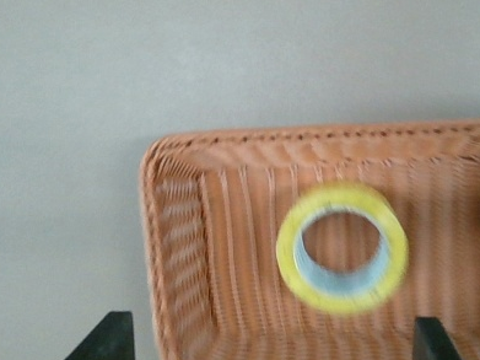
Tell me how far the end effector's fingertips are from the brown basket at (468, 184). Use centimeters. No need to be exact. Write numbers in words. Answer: Thirty-three centimetres.
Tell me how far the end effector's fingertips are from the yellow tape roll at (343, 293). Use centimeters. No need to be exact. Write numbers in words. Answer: Twenty-seven centimetres.
